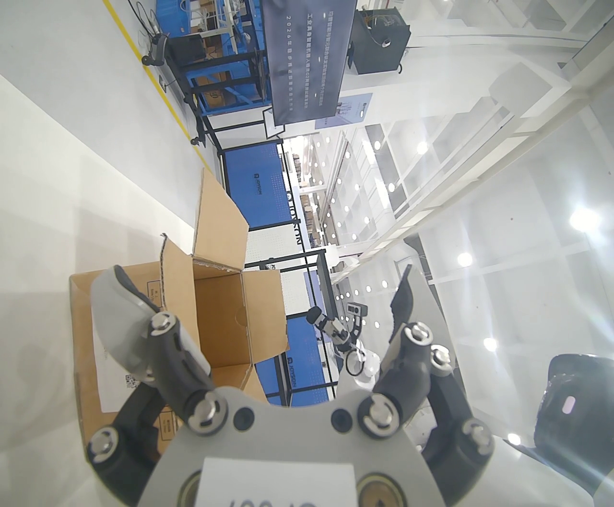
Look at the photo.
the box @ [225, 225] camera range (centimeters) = 37.4
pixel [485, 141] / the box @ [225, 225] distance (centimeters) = 509.9
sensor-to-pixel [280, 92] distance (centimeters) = 242.7
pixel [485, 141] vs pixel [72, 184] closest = pixel [72, 184]
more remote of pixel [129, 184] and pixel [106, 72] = pixel [106, 72]
